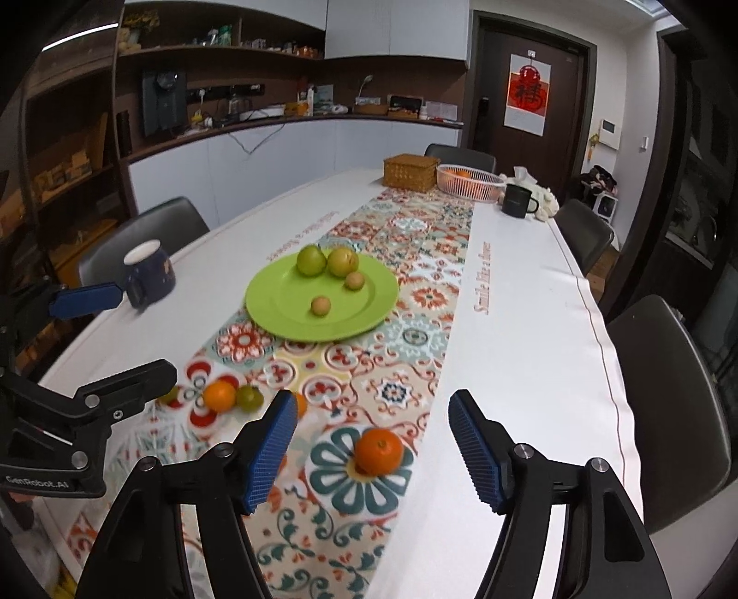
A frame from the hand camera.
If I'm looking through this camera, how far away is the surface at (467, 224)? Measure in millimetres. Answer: 662 mm
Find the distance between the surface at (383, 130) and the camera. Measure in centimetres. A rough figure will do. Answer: 165 cm
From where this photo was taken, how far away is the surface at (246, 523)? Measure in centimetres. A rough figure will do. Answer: 17 cm
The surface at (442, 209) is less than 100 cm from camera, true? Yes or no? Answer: yes
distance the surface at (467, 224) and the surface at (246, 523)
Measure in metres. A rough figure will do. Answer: 0.72 m
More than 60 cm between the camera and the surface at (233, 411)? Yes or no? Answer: no
